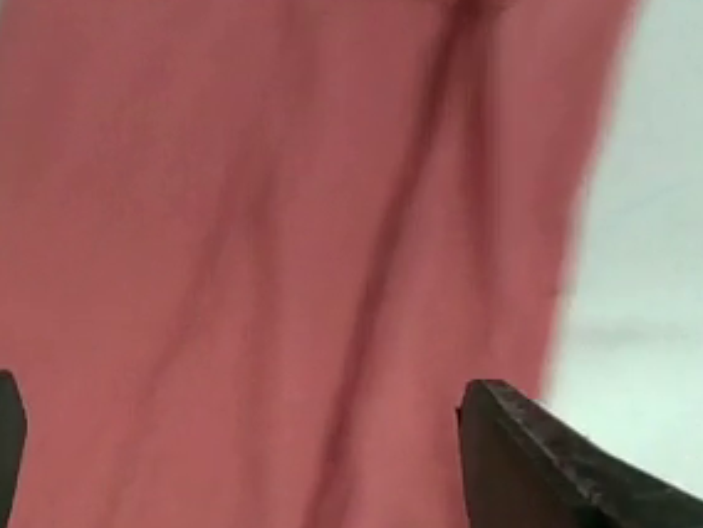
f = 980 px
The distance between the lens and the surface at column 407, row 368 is 41.5 cm.
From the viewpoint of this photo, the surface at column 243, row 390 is 37.3 cm away.
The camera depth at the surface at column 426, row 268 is 40.9 cm.
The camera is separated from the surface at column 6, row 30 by 31.3 cm.
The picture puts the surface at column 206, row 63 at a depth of 34.8 cm.
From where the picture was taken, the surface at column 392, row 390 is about 41.0 cm away.
